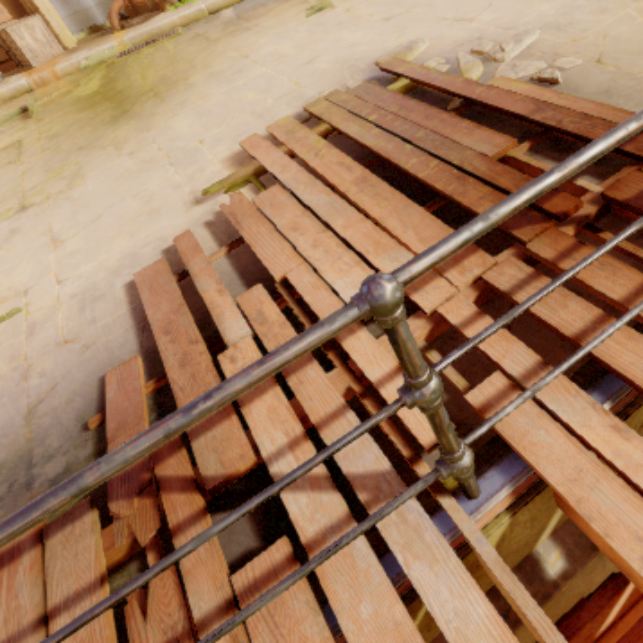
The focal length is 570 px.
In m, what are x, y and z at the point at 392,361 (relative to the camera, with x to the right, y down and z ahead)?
(0.30, 0.16, 2.35)

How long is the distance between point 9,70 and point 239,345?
10.4 meters

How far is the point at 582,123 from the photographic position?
9.76 feet

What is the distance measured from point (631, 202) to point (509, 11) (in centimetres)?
340

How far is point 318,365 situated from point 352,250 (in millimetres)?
919

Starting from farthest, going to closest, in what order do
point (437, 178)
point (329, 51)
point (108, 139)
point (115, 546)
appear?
point (108, 139), point (329, 51), point (437, 178), point (115, 546)

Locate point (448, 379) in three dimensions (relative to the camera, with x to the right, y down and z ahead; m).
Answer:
(0.52, 0.23, 2.30)

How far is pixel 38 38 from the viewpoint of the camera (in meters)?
9.92

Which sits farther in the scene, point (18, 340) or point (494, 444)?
point (18, 340)

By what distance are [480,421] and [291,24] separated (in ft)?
21.8

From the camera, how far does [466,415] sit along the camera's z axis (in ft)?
7.13

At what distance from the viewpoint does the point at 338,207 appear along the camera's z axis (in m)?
3.35

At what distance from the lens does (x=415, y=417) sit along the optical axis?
6.95 ft

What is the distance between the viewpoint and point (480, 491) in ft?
6.22

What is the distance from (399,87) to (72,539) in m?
3.61

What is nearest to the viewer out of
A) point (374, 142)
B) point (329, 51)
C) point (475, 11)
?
point (374, 142)

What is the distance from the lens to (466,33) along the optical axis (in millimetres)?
4856

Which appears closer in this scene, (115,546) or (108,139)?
(115,546)

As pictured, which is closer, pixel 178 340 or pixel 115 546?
pixel 115 546

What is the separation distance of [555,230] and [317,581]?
5.61ft

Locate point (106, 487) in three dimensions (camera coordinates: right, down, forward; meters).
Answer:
(-0.88, 0.68, 2.71)

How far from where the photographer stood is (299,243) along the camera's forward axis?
3242 millimetres

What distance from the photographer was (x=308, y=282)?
2952mm
